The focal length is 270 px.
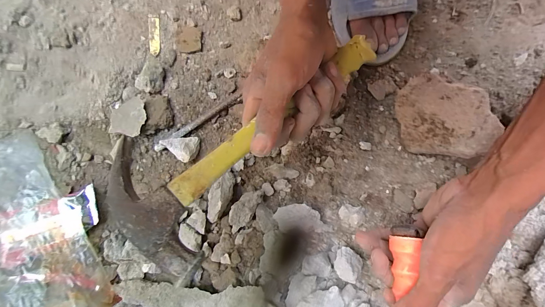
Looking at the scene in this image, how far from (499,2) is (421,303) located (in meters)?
0.44

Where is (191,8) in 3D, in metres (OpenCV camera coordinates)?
(-0.118, -0.212, 0.395)

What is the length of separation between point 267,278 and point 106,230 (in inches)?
8.35

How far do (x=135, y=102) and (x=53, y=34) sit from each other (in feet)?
0.53

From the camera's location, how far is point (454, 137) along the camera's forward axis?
12.37 inches

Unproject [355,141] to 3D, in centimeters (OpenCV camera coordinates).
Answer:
(10.7, -1.6, 34.9)

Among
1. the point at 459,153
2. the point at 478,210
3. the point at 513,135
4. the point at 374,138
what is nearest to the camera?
the point at 478,210

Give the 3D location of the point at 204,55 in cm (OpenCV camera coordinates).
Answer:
(-9.8, -13.9, 38.5)

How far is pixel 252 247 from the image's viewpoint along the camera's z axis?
12.79 inches

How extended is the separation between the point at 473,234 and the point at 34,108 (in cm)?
50.9

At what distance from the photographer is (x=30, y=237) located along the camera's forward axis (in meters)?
0.32

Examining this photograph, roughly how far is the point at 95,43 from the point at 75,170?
0.18m

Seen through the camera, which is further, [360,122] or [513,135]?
[360,122]

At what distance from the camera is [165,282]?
308 millimetres

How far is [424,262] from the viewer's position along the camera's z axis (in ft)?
0.71

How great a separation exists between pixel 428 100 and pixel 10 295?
517 millimetres

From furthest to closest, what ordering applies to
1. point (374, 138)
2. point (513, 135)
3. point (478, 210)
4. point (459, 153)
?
point (374, 138), point (459, 153), point (513, 135), point (478, 210)

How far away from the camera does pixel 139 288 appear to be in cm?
31.0

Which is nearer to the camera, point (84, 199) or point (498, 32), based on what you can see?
point (84, 199)

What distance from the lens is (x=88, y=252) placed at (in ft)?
1.04

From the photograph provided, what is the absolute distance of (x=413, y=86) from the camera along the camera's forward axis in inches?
13.08

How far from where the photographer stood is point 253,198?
31.5 cm

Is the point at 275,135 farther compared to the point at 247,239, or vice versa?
the point at 247,239
